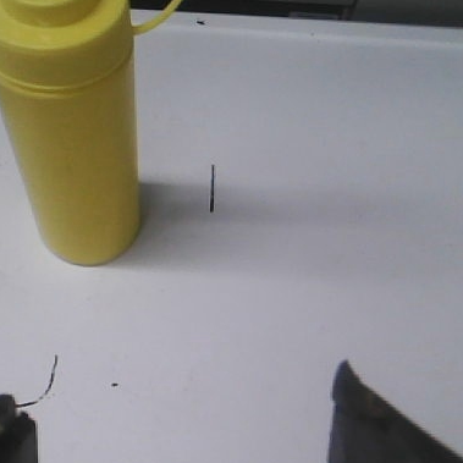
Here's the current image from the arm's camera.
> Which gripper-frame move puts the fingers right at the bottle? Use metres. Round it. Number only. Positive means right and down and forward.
-0.05, -0.07, +0.14
